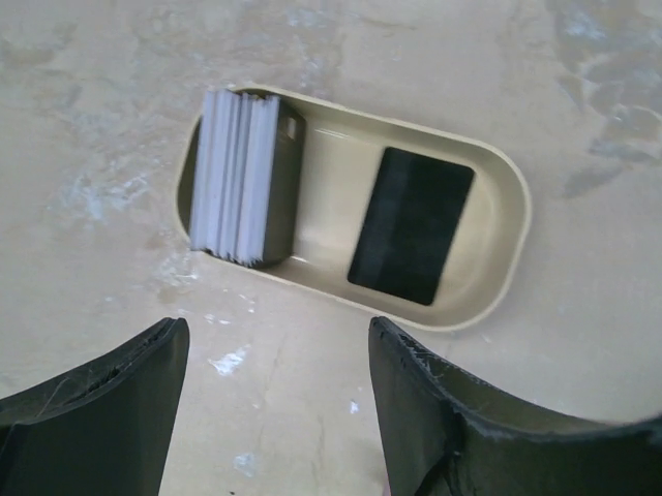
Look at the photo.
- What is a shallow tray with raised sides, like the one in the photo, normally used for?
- It is used for holding or carrying small items.
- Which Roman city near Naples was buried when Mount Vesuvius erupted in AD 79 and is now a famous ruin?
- Pompeii
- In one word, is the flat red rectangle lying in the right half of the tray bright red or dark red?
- Black
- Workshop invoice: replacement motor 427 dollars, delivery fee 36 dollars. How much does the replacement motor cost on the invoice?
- 427 dollars
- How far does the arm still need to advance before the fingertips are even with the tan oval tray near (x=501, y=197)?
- 4.7 in
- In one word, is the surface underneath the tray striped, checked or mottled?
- Mottled
